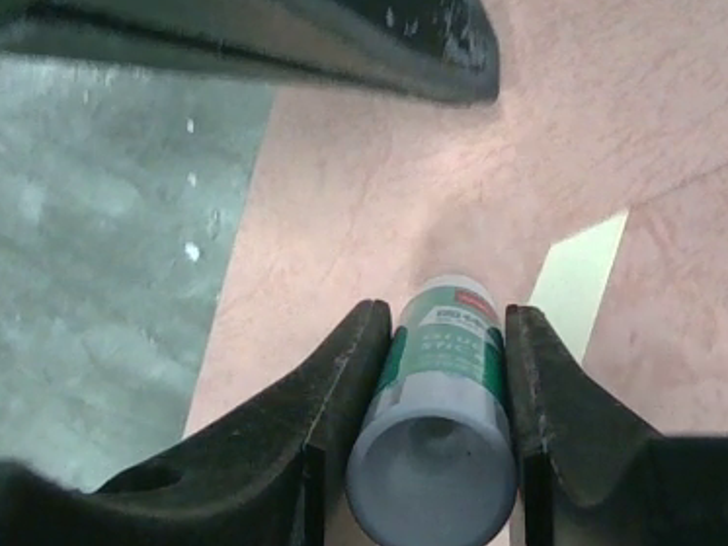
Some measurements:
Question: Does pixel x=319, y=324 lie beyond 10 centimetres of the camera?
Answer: yes

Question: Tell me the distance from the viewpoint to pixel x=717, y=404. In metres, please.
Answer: roughly 0.167 metres

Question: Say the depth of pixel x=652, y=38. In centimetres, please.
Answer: roughly 14.7 centimetres

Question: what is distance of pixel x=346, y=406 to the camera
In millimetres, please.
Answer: roughly 104 millimetres

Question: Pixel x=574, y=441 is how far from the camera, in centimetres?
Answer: roughly 8.3 centimetres

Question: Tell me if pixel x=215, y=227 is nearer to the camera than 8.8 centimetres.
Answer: no

